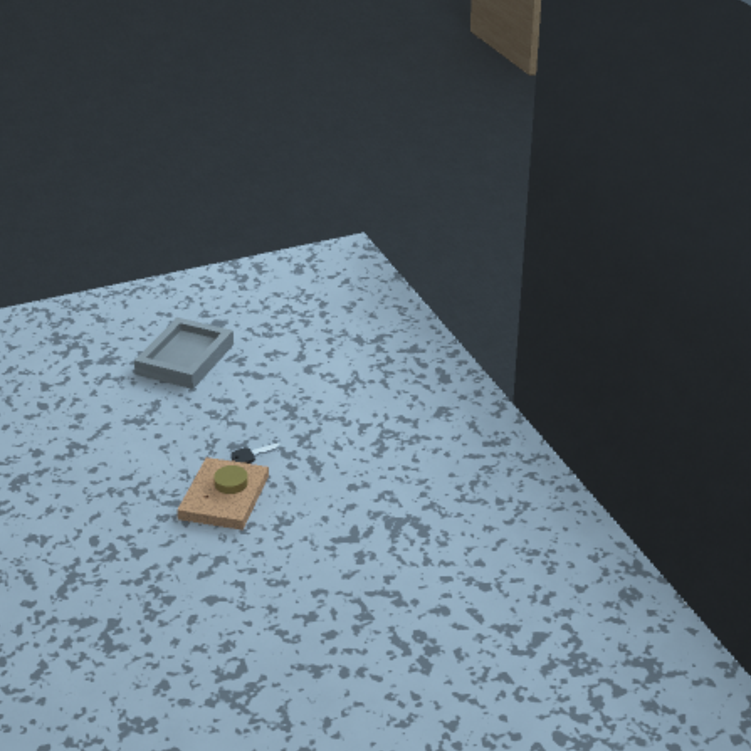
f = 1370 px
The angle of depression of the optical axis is 35°.
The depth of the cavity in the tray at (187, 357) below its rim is 9 mm.
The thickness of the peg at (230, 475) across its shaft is 29 mm.
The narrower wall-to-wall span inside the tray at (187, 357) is 47 mm.
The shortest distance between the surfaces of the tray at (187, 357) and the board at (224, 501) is 120 mm.
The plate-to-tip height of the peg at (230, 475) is 9 mm.
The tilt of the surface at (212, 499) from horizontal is 2°.
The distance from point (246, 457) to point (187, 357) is 168 mm.
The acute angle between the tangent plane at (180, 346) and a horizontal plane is 1°.
